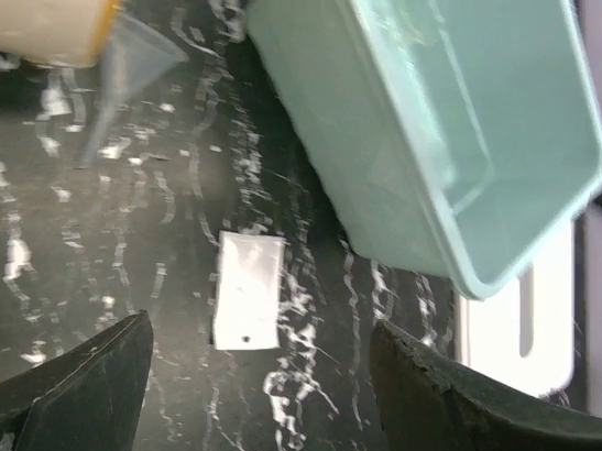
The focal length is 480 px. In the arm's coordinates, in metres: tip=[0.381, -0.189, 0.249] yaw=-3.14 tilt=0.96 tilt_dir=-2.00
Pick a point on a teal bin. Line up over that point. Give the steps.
Teal bin: pixel (436, 88)
Where the gripper would land: (99, 281)
Offset right in the picture ~ 0.329 m
Offset up in the picture ~ 0.191 m
Picture right, in the arm's axes = (cos(yaw), sin(yaw)) = (cos(-3.14), sin(-3.14)) = (-1.000, -0.002)
Picture up, in the arm's axes = (-sin(yaw), cos(yaw)) = (0.002, -1.000)
Move = offset right * picture right + offset up * picture up = 0.329 * (-1.000, -0.002) + 0.191 * (0.002, -1.000) = (-0.329, -0.192) m
Target = tip + move = (0.381, -0.189) + (-0.329, -0.192) = (0.052, -0.381) m
Length of the move = sqrt((-0.329)**2 + (-0.192)**2) = 0.381 m
Already lined up (within 0.02 m)? 0.381 >= 0.02, so no
